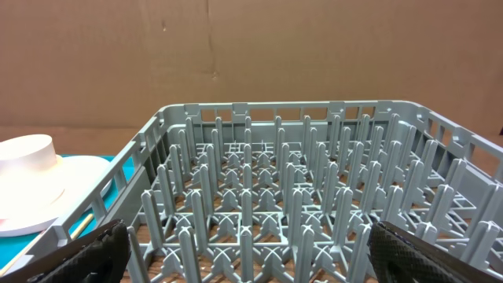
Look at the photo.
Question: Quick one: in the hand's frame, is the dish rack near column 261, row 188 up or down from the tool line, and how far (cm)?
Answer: Down 14.3 centimetres.

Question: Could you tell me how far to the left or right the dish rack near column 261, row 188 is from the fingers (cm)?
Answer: Right 1.6 centimetres.

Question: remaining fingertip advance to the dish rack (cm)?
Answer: 23.3 centimetres.

